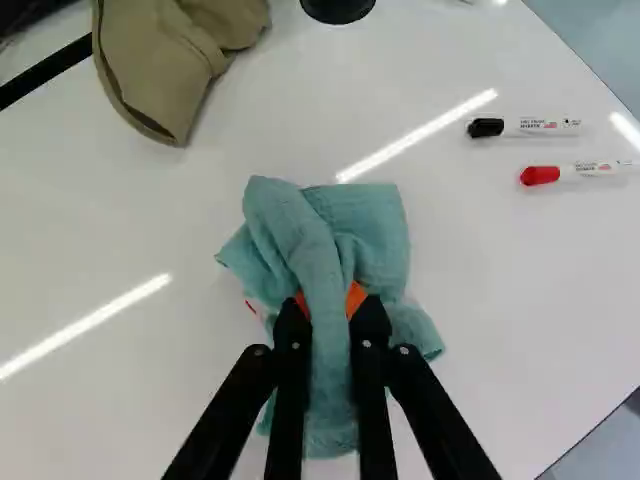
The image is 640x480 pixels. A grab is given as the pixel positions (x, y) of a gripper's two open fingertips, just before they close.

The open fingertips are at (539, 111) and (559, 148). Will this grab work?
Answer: Yes

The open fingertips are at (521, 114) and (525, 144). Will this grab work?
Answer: Yes

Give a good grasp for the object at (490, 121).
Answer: [[522, 111], [530, 146]]

